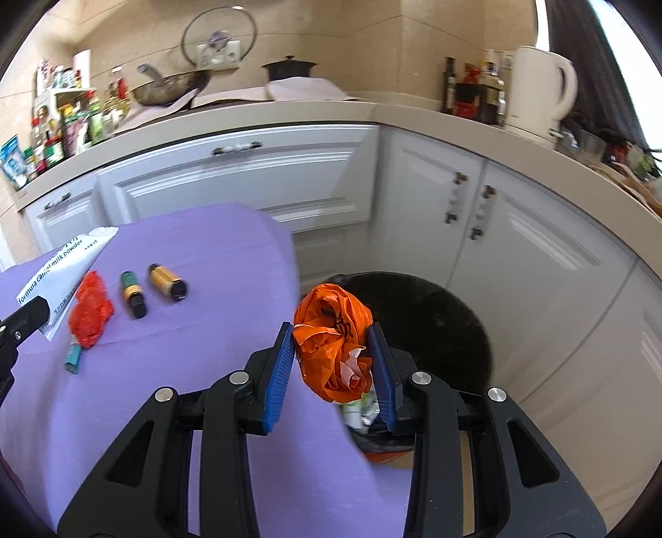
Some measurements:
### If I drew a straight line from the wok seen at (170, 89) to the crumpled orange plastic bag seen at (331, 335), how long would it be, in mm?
872 mm.

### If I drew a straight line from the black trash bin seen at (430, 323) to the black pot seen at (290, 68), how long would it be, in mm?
888 mm.

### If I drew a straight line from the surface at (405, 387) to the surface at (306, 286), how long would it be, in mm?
895 mm.

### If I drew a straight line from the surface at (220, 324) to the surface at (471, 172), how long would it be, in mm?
506 mm.

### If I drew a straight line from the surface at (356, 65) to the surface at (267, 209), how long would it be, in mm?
790 mm.

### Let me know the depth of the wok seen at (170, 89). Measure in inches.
20.7 in.

